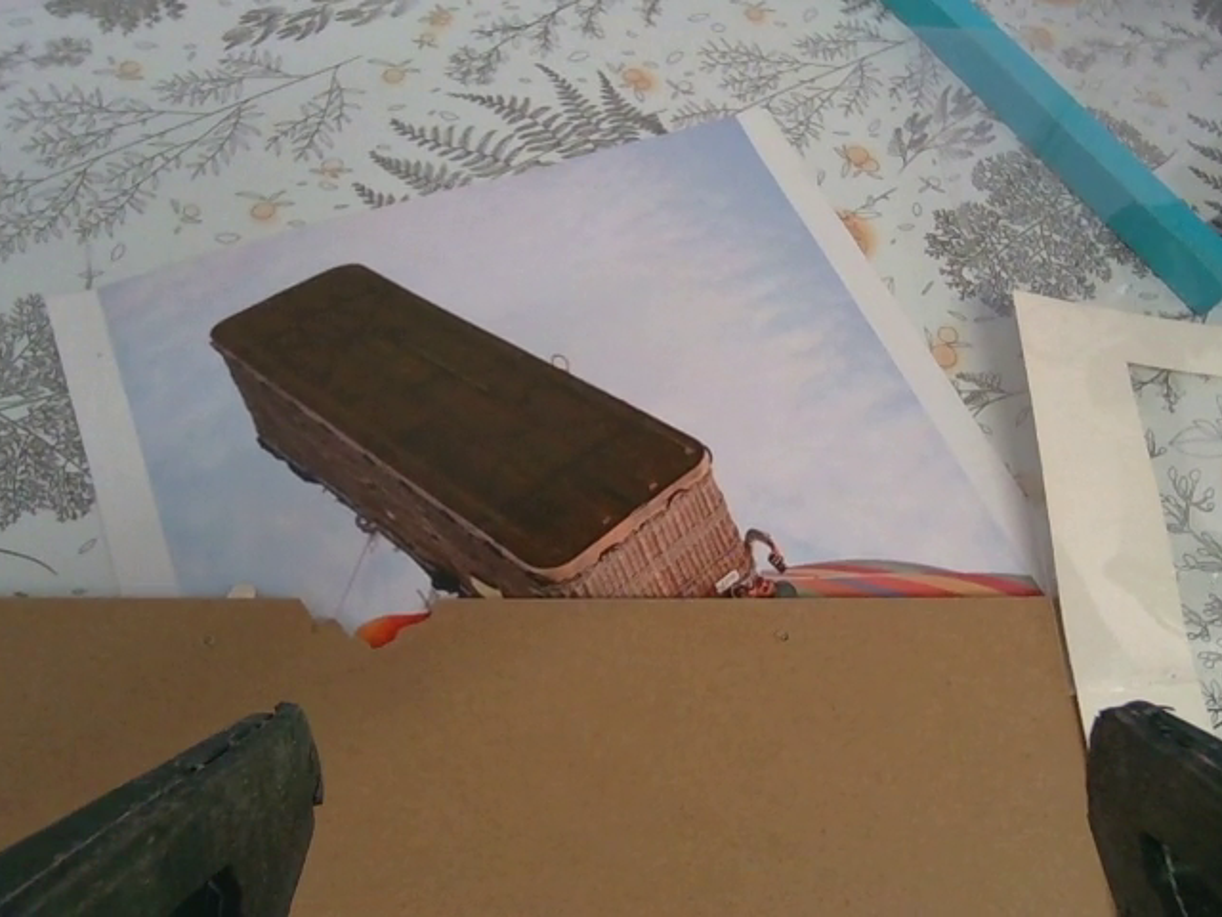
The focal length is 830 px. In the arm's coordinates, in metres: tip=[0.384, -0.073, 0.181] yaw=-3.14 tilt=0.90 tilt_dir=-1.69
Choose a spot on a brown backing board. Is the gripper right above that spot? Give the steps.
Brown backing board: pixel (634, 767)
Spot straight below the gripper: (619, 819)
Gap right in the picture ≈ 0.004 m
Gap up in the picture ≈ 0.015 m
Picture right, in the arm's axes = (cos(yaw), sin(yaw)) = (cos(-3.14), sin(-3.14)) = (-1.000, -0.002)
Picture up, in the arm's axes = (-sin(yaw), cos(yaw)) = (0.002, -1.000)
Move = gap right * picture right + gap up * picture up = 0.004 * (-1.000, -0.002) + 0.015 * (0.002, -1.000) = (-0.004, -0.015) m
New position = tip + move = (0.384, -0.073) + (-0.004, -0.015) = (0.380, -0.088) m
Length of the move = sqrt((-0.004)^2 + (-0.015)^2) = 0.016 m
Lined up (within 0.02 m)? 0.016 < 0.02, so yes
